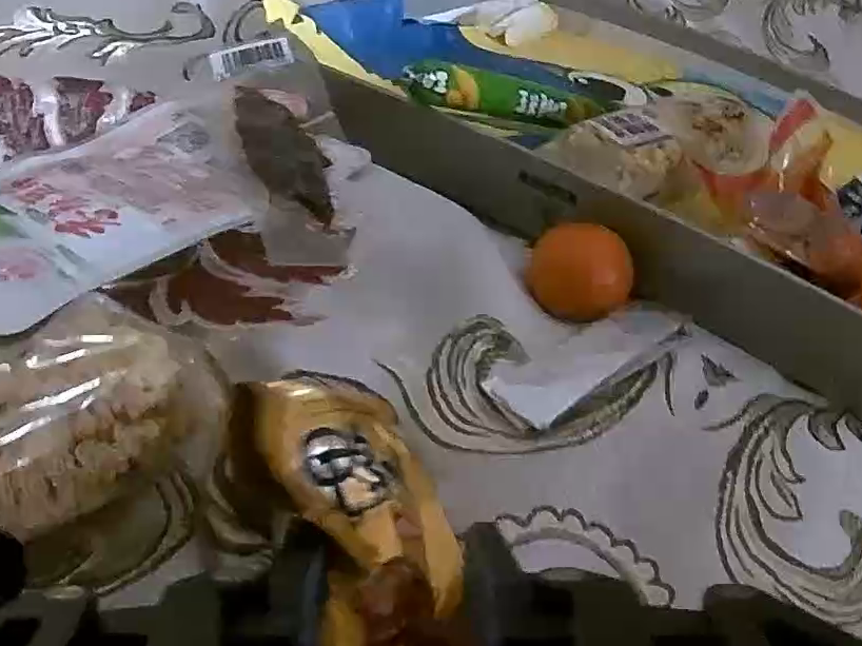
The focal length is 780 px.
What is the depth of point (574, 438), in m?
0.196
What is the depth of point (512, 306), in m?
0.238
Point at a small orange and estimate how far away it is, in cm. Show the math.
Location: (576, 267)
Edges: (527, 267), (633, 276)
Apparent size = √((633 - 527)² + (276 - 267)²) = 106 px
Actual size ≈ 3.4 cm
Distance = focal length · actual size / apparent size = 780 · 3.4 / 106 = 25.0 cm
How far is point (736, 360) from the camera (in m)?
0.226
